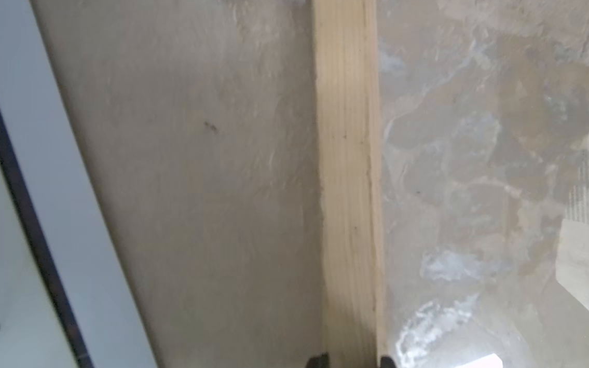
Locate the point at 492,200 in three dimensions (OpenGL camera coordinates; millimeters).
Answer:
(66, -5, -108)

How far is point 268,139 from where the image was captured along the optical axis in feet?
0.37

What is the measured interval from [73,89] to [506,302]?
0.15 meters

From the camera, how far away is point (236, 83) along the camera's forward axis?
111mm

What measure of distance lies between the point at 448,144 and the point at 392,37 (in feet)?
0.12

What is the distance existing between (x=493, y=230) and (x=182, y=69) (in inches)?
4.36

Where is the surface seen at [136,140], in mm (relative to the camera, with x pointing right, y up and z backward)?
(-46, 12, -114)

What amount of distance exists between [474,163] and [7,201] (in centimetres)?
14.1

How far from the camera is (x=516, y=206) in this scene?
0.11m

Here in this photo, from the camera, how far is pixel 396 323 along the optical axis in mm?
112

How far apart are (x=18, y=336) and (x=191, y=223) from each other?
5.7 centimetres

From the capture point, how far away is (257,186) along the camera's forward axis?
0.11 meters

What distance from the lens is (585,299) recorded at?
0.11 m

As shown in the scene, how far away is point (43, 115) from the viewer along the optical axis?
4.48 inches

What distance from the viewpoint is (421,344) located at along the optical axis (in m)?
0.11

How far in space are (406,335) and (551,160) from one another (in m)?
0.07

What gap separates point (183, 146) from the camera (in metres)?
0.11

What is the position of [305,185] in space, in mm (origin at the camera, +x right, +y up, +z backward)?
(4, 0, -112)
